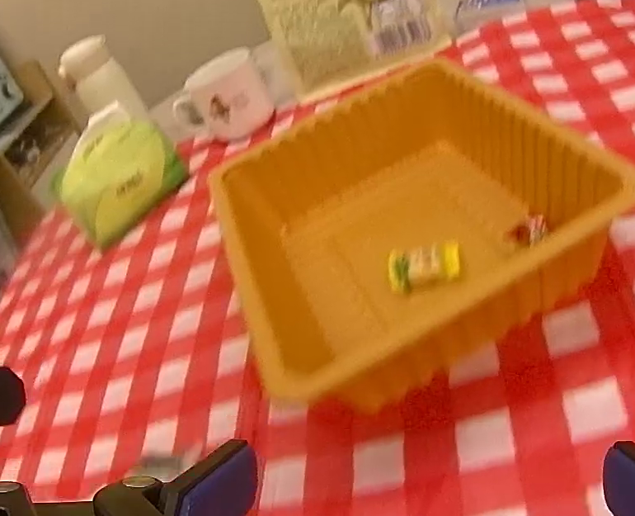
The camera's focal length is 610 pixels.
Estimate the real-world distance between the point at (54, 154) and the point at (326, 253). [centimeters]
123.9 cm
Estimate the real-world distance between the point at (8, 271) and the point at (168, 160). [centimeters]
91.4 cm
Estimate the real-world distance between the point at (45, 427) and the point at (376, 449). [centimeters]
30.9 cm
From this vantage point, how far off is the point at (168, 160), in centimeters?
66.7 cm
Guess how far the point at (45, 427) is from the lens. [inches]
18.6 in
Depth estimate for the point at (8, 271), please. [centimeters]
135.8 cm
